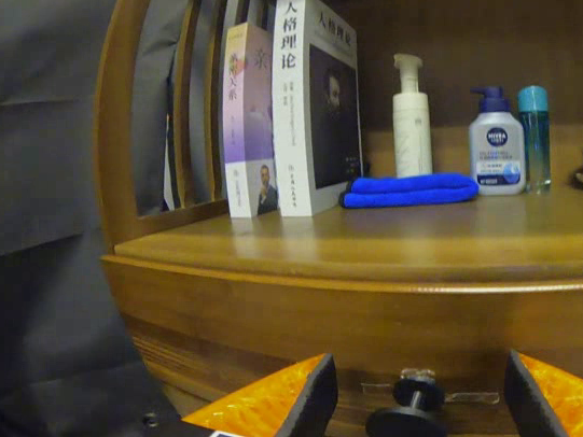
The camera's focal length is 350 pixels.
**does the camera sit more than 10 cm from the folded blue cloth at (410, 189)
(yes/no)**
Yes.

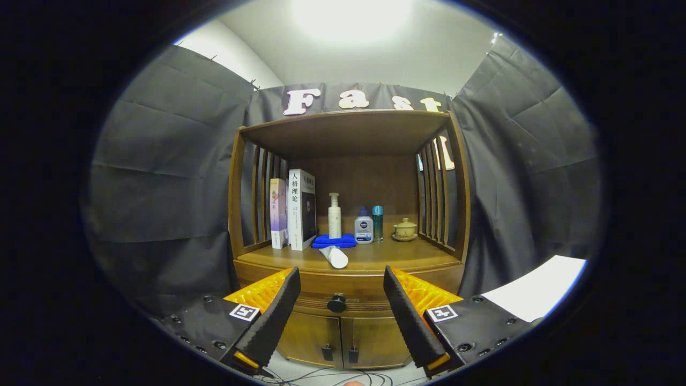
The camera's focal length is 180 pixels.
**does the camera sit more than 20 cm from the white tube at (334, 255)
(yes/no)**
Yes.

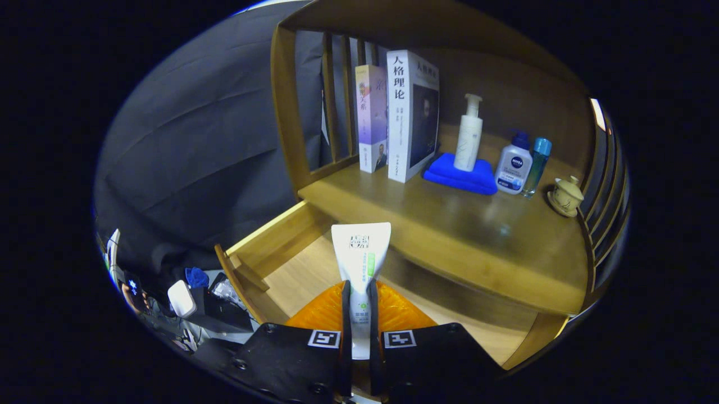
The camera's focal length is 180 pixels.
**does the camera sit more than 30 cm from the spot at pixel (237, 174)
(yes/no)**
Yes.

